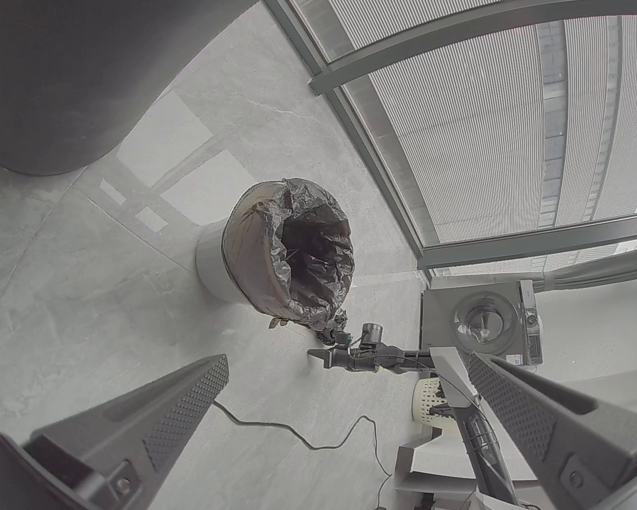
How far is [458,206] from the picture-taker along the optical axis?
137.3 centimetres

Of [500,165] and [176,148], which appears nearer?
[176,148]

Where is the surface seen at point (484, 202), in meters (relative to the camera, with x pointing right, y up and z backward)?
(0.971, 0.298, -1.280)

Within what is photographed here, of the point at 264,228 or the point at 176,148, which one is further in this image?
the point at 176,148

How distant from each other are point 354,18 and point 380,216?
0.916 m

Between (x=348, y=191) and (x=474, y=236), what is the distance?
110.6 centimetres

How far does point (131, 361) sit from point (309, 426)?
539mm

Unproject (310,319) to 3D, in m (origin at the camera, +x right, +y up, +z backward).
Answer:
(-0.012, -0.097, -0.381)

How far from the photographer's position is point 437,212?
4.797 ft

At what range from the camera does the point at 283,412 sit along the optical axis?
2.015 ft

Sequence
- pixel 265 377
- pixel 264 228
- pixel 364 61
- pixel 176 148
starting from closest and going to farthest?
pixel 264 228 < pixel 176 148 < pixel 265 377 < pixel 364 61

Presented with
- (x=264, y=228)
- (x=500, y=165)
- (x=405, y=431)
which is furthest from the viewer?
(x=405, y=431)

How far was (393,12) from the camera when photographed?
2.069 ft

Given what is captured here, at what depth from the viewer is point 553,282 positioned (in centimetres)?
140.5

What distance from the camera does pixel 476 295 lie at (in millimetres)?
1546

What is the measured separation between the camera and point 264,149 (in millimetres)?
654

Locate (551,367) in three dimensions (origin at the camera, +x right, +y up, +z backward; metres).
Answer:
(1.598, -0.841, -1.270)

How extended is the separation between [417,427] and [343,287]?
164.4 cm

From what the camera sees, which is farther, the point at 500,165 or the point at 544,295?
the point at 544,295

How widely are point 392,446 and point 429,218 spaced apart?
1.359 metres

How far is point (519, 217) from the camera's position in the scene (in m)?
1.298

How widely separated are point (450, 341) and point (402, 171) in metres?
1.145

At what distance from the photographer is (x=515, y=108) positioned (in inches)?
30.54
